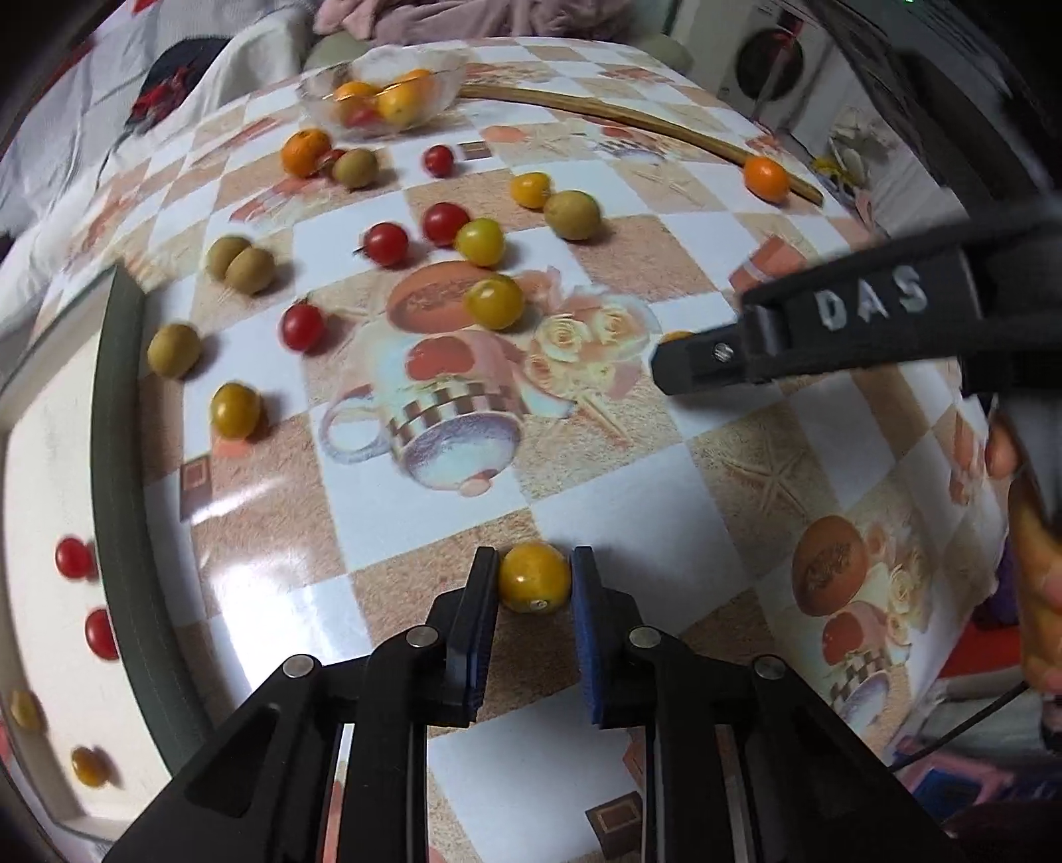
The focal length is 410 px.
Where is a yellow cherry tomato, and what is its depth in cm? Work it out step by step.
Pixel: (532, 576)
Edge pixels: (534, 542), (534, 613)
Size in pixels = 613 - 542 = 71 px
Actual size ~ 2.0 cm
Depth = focal length * actual size / size in pixels = 410 * 2.0 / 71 = 11.5 cm
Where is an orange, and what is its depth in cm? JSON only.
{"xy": [764, 178], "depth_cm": 21.3}
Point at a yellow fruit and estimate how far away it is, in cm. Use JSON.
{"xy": [492, 301], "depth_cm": 14.3}
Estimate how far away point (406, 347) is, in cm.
15.2
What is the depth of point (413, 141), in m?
0.210
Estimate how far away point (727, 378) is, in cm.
10.8
